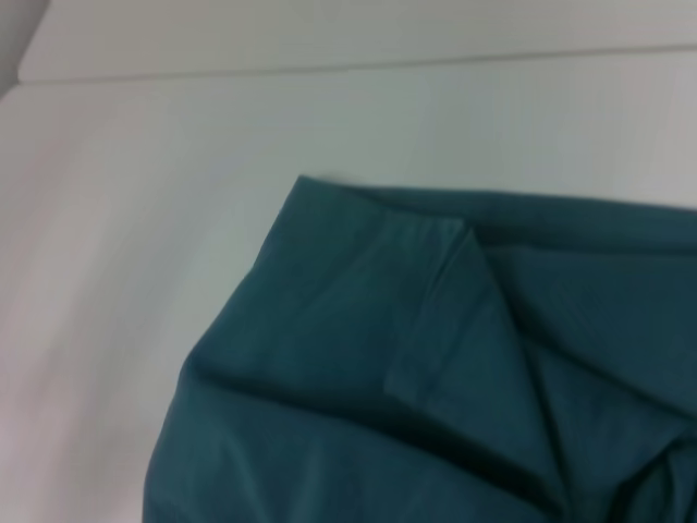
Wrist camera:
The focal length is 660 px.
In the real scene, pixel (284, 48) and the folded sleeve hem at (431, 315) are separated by 10.1in, point to point.
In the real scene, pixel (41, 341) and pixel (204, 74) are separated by 9.5in, point to point.
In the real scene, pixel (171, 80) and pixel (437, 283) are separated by 12.9in, point to point.
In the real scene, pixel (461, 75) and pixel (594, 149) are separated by 3.9in, point to point.
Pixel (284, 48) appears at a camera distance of 19.1in.
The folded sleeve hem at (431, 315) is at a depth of 13.1in.
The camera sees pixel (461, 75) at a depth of 15.3in.
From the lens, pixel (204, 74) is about 20.7in away.
